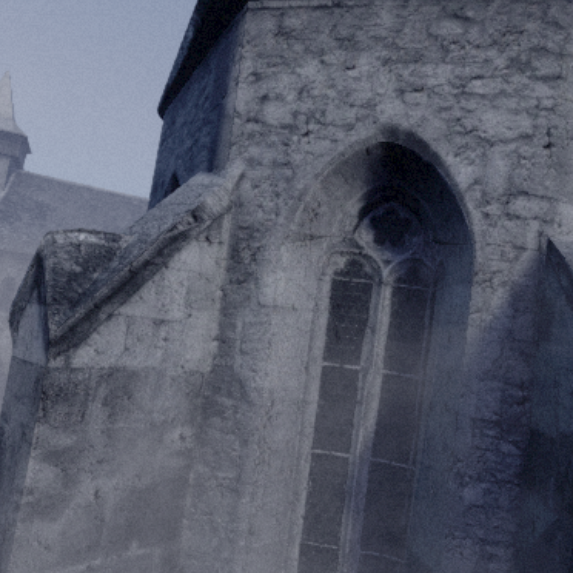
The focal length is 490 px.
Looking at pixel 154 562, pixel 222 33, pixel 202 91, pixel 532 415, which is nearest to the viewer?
pixel 532 415

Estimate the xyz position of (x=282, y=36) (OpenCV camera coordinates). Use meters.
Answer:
(-0.02, -1.89, 3.69)

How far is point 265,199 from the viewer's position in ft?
11.8

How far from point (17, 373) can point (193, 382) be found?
3.53 feet

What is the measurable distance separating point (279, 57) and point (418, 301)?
210 centimetres

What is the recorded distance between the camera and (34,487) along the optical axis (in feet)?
9.42

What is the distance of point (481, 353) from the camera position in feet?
9.92

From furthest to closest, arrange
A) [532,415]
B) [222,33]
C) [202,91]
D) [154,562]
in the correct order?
[202,91] → [222,33] → [154,562] → [532,415]

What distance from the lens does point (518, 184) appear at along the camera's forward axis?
3070mm

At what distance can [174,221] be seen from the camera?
3.42 m

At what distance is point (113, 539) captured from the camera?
323 cm

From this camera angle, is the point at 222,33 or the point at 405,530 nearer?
the point at 405,530

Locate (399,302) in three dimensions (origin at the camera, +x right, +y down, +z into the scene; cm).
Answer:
(88, 12, 371)

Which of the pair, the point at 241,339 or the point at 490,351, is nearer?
the point at 490,351

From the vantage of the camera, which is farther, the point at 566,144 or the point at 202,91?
the point at 202,91

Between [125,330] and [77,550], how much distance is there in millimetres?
1333

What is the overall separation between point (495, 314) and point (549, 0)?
2.14 metres

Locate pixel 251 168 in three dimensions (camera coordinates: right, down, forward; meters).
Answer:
(-0.24, -0.88, 3.66)

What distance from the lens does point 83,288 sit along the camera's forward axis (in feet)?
9.92

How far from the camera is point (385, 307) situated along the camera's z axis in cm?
374

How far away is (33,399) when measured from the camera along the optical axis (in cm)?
292

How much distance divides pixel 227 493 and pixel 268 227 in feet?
6.21

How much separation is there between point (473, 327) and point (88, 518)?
104 inches
